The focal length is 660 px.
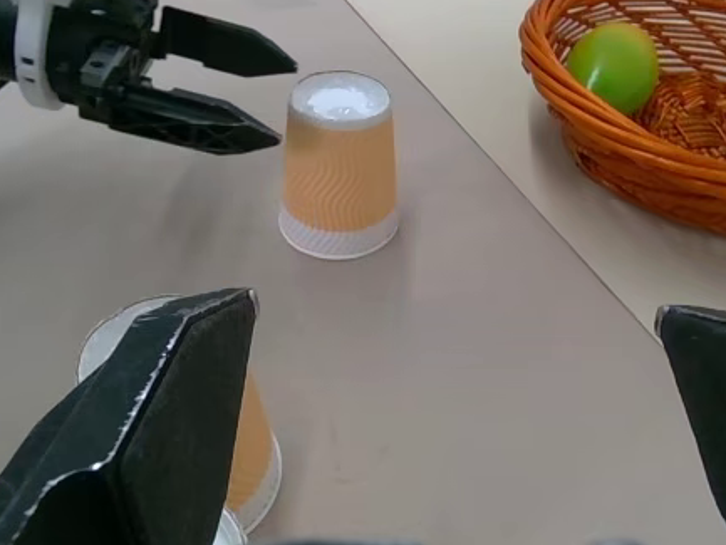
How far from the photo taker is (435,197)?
421 millimetres

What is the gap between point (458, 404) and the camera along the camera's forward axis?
12.29 inches

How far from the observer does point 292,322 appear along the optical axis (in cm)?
34.2

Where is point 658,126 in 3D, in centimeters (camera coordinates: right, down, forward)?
(21.1, -10.4, 45.9)

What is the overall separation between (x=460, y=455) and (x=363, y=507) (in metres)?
0.05

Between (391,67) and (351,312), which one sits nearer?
(351,312)

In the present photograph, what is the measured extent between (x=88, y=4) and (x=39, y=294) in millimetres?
141

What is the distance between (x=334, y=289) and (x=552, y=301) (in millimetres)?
120

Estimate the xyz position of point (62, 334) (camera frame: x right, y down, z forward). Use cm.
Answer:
(-14.2, 2.9, 32.6)

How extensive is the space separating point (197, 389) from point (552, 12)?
0.44m

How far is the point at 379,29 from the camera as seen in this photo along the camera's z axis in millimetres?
580

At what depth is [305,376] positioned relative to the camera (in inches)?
12.61

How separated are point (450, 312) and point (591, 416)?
0.09 meters

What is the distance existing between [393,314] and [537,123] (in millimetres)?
219

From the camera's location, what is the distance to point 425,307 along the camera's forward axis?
35.5 cm

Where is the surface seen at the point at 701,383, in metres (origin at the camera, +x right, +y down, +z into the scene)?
(0.046, 0.015, 0.087)

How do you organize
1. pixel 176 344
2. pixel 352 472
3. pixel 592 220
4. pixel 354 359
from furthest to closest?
pixel 592 220 → pixel 354 359 → pixel 352 472 → pixel 176 344

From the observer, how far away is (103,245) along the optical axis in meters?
0.37

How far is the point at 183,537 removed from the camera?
2.83 inches

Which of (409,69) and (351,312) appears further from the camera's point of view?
(409,69)

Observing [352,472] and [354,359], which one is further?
[354,359]

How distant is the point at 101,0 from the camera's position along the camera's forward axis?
31.7 cm

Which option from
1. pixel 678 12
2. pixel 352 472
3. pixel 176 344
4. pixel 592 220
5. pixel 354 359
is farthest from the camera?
pixel 678 12
